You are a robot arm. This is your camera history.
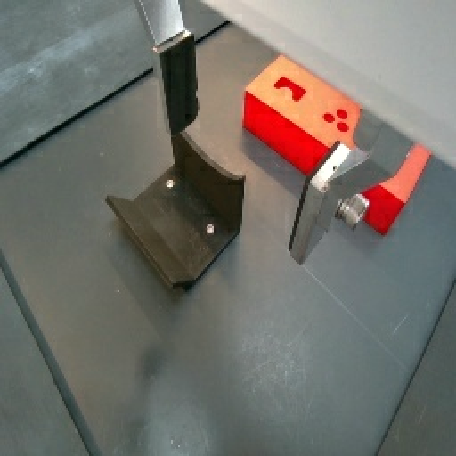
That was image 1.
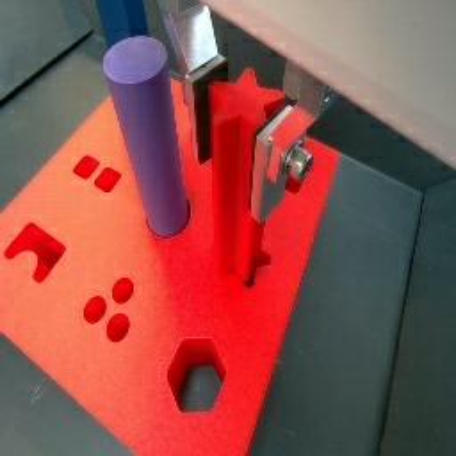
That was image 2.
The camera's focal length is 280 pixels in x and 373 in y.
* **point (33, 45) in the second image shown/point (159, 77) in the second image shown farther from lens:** point (33, 45) in the second image shown
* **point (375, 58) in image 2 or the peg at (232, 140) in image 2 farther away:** the peg at (232, 140) in image 2
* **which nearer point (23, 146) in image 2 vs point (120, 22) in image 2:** point (120, 22) in image 2
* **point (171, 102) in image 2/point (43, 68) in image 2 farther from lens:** point (43, 68) in image 2
